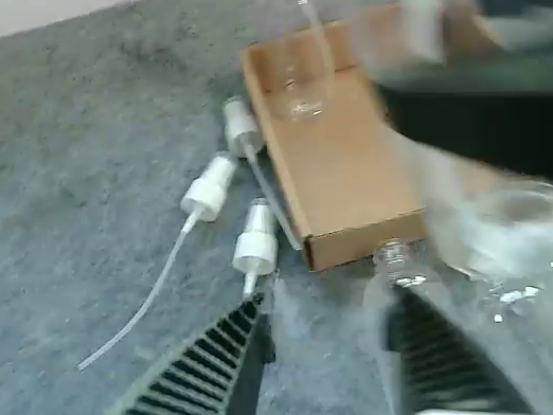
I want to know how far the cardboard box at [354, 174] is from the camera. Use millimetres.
About 303 mm.

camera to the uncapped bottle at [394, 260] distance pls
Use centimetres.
The uncapped bottle at [394, 260] sits about 24.5 cm away.

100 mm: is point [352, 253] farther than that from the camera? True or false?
True

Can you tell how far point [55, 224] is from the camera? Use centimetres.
Depth: 31.6 cm.

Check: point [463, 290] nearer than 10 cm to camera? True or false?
False

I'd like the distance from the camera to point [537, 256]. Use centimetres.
Somewhere near 25.9 cm.

